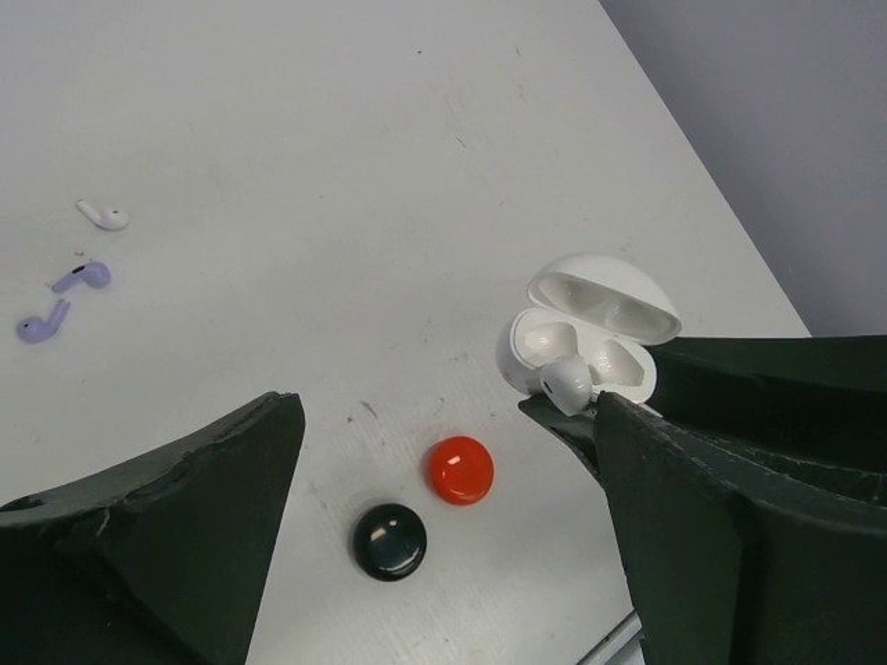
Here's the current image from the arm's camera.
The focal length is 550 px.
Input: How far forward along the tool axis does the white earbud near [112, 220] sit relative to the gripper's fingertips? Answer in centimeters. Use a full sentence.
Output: Along the tool axis, the white earbud near [112, 220] sits beyond the tool tip by 20.6 centimeters.
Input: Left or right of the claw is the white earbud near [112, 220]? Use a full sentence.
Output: Relative to the gripper, the white earbud near [112, 220] is on the left.
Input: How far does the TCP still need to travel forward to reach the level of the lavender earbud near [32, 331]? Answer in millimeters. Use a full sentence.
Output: Along the tool axis, the lavender earbud near [32, 331] sits beyond the tool tip by 124 millimeters.
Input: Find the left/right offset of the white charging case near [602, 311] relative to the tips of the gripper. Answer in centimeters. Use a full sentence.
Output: The left-right offset of the white charging case near [602, 311] with respect to the end effector is 4.7 centimeters right.
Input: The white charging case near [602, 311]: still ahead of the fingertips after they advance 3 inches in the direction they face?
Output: no
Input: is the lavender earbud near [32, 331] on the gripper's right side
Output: no
